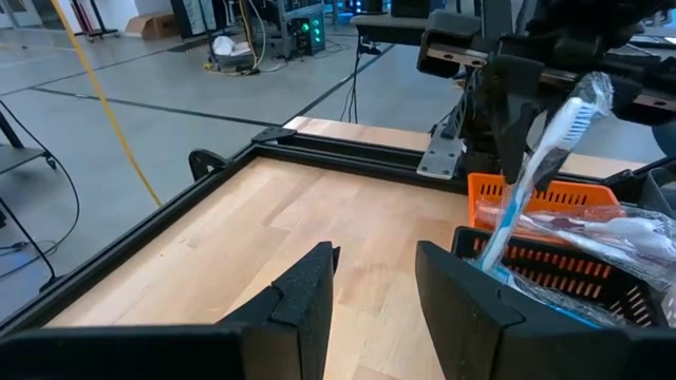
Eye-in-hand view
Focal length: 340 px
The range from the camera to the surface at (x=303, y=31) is 4.4 meters.
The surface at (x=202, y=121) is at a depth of 2.9 meters.
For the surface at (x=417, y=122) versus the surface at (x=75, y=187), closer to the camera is the surface at (x=75, y=187).
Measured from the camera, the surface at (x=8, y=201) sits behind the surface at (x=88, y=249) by 0.4 meters.
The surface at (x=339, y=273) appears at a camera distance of 0.4 meters.
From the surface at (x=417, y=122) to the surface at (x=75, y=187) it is 2.4 meters.
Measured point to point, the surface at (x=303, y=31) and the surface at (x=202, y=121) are 2.2 meters apart.
